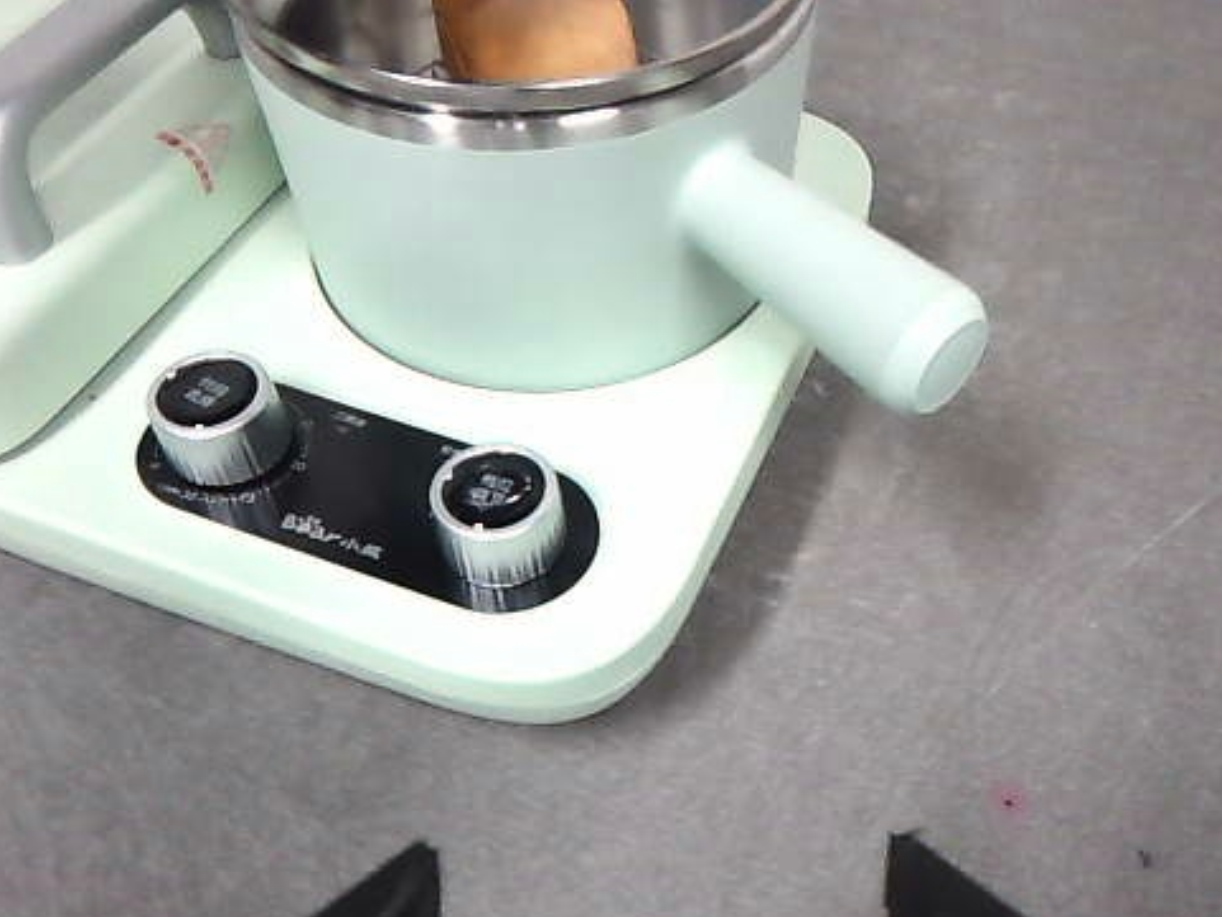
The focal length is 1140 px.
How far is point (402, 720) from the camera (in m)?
0.336
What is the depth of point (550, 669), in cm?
28.3
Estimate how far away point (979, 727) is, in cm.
33.2
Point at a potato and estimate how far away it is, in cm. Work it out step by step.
Location: (537, 36)
Edges: (440, 40), (633, 40)
Apparent span = 633 - 440 = 193 px
Real span ≈ 5.2 cm
Distance from the camera = focal length * real span / apparent span = 1140 * 5.2 / 193 = 30.7 cm
